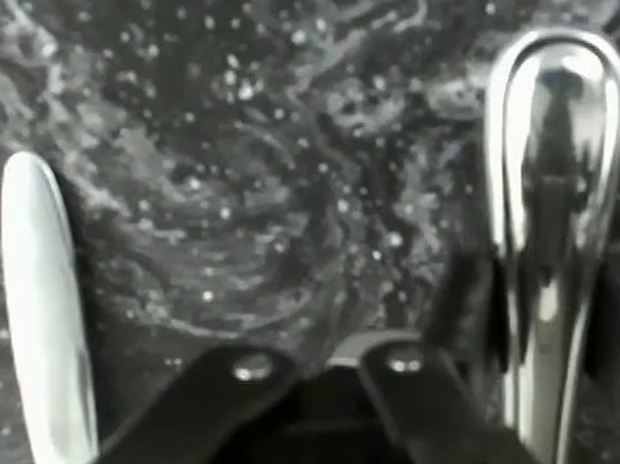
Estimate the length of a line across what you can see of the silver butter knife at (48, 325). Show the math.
Actual size ≈ 1.2 cm
Opposite edges: (10, 331), (83, 320)
Size in pixels = √((83 − 10)² + (331 − 320)²) = 74 px
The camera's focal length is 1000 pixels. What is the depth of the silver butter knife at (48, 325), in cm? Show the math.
Depth = focal length × actual size ÷ size in pixels = 1000 × 1.2 ÷ 74 = 16.2 cm
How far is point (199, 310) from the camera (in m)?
0.171
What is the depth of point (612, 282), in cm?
16.0
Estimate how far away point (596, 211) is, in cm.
15.9
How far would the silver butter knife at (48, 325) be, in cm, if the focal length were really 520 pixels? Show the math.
Depth = focal length × actual size ÷ size in pixels = 520 × 1.2 ÷ 74 = 8.4 cm
